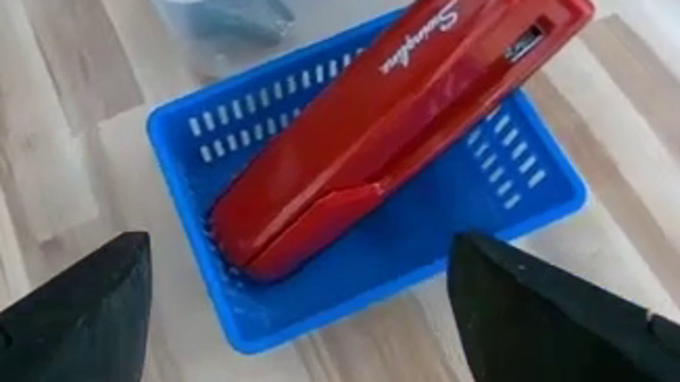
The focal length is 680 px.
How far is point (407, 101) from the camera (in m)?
0.24
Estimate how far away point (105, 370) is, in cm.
8.1
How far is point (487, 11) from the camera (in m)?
0.22
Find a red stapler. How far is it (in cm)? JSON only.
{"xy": [403, 107], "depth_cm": 24.2}
